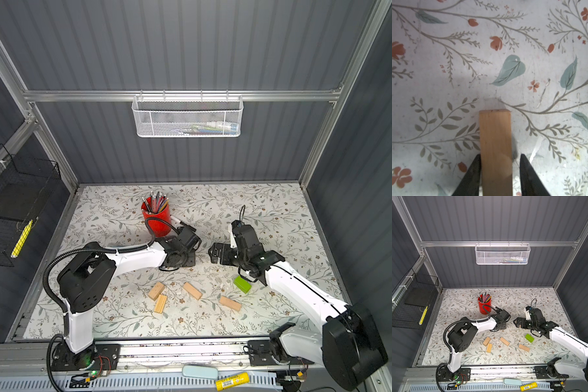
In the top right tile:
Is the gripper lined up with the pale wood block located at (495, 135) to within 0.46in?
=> No
